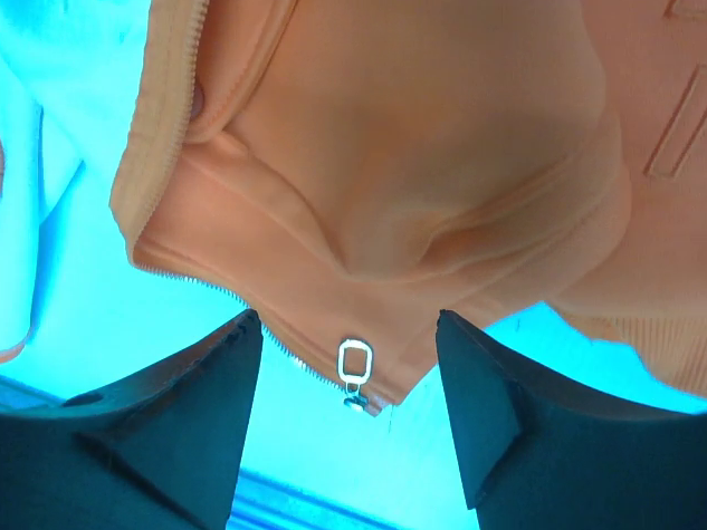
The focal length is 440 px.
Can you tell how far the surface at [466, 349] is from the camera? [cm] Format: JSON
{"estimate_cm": 11.3}
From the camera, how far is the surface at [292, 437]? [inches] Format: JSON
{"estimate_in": 10.5}
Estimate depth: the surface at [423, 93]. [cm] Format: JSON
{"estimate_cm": 15.7}
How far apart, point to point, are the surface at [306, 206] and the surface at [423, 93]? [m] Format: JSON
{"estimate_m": 0.068}
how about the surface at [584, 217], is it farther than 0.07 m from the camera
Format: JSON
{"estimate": true}
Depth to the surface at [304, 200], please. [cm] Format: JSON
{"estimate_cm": 19.0}
